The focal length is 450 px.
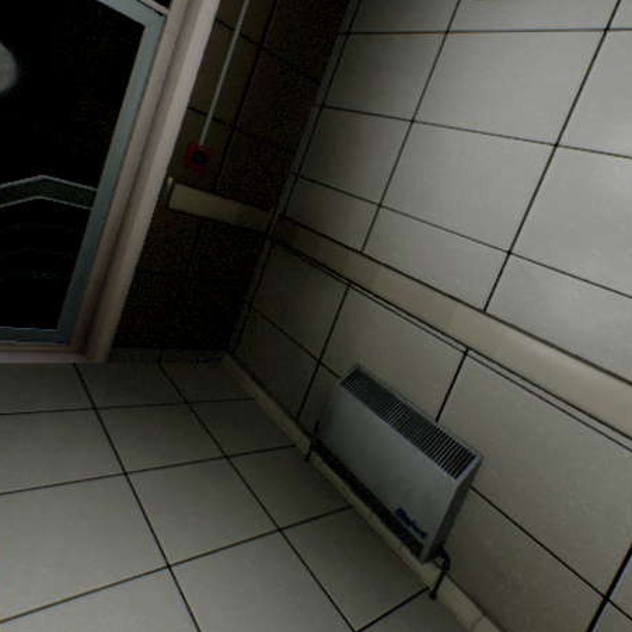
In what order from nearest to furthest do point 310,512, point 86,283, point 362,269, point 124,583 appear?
point 124,583 → point 310,512 → point 362,269 → point 86,283

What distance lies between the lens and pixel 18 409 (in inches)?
87.5

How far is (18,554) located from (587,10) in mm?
2913

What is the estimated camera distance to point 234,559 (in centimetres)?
185

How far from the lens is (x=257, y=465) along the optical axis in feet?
7.98

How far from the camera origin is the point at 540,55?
1.82 metres

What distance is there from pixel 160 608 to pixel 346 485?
1083mm

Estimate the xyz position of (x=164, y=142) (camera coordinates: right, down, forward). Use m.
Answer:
(-0.84, -0.98, 2.47)

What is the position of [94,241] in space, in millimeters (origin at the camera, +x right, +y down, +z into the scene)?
(-1278, -448, 2665)

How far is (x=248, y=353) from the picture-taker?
3.22 m

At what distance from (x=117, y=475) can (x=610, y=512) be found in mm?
1920

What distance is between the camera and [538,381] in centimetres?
173

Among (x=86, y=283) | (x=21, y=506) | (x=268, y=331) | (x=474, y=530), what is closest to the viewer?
(x=21, y=506)

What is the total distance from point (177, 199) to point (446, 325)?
170 cm

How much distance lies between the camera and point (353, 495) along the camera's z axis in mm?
2403

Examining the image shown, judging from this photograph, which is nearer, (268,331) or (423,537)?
(423,537)

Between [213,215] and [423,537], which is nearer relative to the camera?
[423,537]

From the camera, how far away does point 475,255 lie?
1997 millimetres

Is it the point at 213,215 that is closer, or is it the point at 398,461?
the point at 398,461

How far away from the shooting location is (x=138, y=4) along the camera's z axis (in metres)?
2.25

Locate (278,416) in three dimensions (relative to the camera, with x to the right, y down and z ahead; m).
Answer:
(-0.22, 0.61, 2.90)

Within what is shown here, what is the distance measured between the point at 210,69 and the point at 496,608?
2.93 m

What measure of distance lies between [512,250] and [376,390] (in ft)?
3.11
